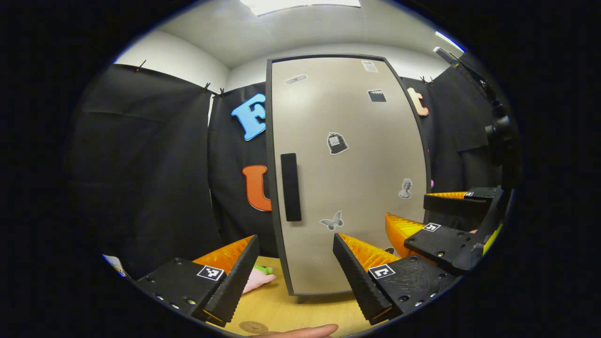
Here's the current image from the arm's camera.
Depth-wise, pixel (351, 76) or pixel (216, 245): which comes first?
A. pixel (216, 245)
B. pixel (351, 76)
B. pixel (351, 76)
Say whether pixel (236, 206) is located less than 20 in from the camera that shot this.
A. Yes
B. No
B. No
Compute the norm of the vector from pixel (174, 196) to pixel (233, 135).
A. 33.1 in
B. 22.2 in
B. 22.2 in
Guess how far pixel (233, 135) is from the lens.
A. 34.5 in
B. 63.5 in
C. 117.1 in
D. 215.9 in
A. 34.5 in
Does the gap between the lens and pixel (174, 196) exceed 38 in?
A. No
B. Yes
A. No
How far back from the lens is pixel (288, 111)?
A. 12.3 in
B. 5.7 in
A. 12.3 in
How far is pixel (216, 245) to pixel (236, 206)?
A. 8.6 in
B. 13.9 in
B. 13.9 in
